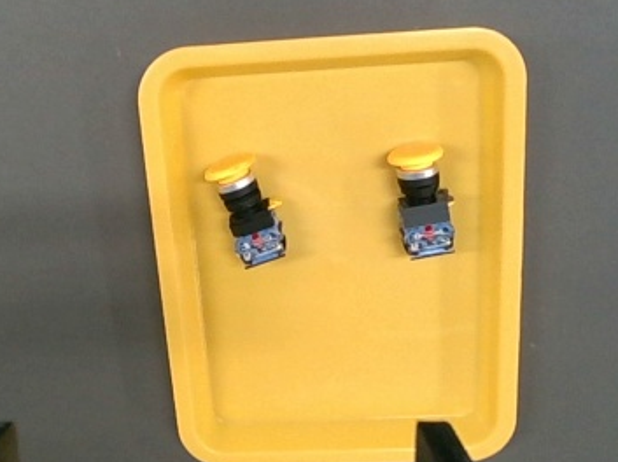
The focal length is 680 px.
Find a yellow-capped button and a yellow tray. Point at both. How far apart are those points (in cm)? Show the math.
Yellow-capped button: at (415, 156), depth: about 46.8 cm
Yellow tray: at (310, 357), depth: about 55.2 cm
Offset in the image plane: about 17.0 cm
Depth offset = 55.2 - 46.8 = 8.4 cm
Straight-line distance = sqrt(offset in the image plane^2 + depth offset^2) = sqrt(17.0^2 + 8.4^2) = 19.0 cm
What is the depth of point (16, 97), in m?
0.516
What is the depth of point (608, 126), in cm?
48.7
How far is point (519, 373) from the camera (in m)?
0.544
